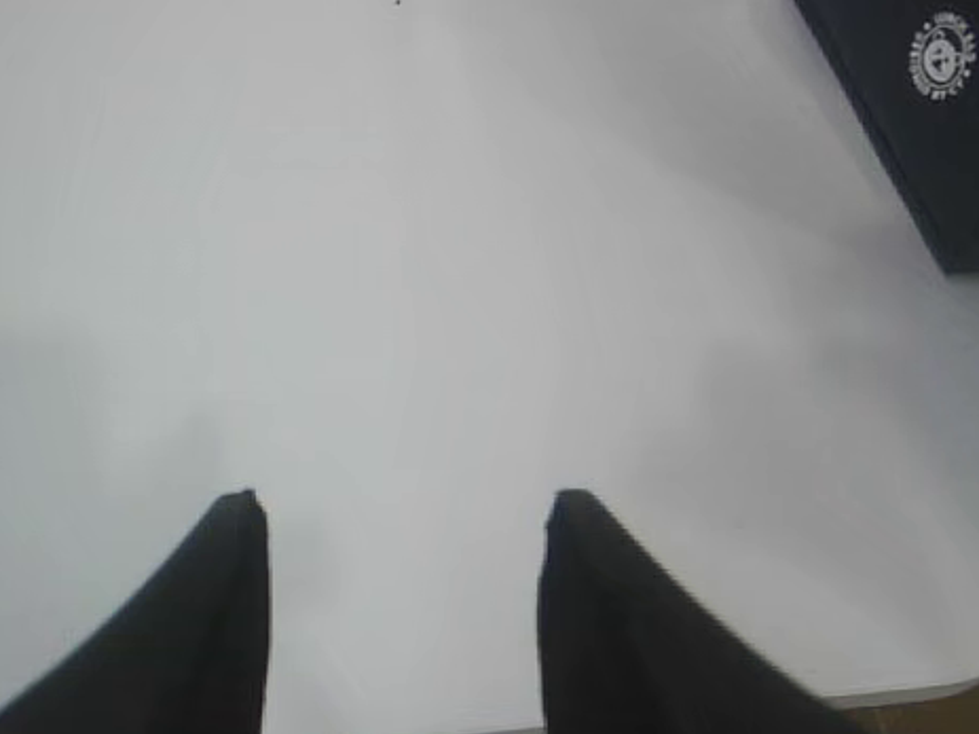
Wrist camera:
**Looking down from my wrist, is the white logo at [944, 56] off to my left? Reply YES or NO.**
NO

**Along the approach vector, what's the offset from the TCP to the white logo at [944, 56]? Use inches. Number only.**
13.1

